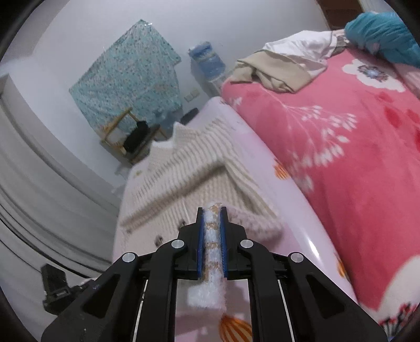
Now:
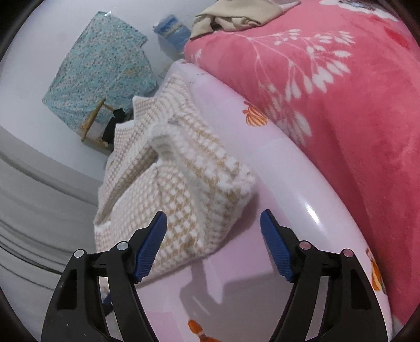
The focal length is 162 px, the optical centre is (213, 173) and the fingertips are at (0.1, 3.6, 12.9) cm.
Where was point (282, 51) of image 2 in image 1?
[306, 128]
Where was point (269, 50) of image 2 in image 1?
[297, 124]
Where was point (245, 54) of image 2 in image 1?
[279, 120]
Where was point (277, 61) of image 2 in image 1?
[301, 135]
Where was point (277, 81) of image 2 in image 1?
[299, 151]
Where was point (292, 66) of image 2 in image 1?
[310, 143]
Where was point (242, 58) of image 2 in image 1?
[277, 123]
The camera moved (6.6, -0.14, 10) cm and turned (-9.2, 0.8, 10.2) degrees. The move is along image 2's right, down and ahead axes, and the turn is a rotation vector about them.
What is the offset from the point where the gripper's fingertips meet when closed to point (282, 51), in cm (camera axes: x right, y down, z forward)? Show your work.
Match in image 1: (306, 128)
Lens distortion: too large to triangulate
Estimated depth ≈ 15.6 cm
Right of the camera ≈ 9.2 cm
Down from the camera ≈ -16.2 cm
Offset = (right, down, depth) − fingertips = (9.2, -16.2, 15.6) − (0.1, 3.6, 12.9) = (9.1, -19.8, 2.7) cm
Would the fingertips close on that exact spot? no
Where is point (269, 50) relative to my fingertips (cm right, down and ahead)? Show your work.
Match in image 1: (297, 124)
Lens distortion: too large to triangulate
Estimated depth ≈ 17.2 cm
Right of the camera ≈ 8.0 cm
Down from the camera ≈ -17.4 cm
Offset = (right, down, depth) − fingertips = (8.0, -17.4, 17.2) − (0.1, 3.6, 12.9) = (7.9, -21.0, 4.3) cm
Would the fingertips close on that exact spot? no
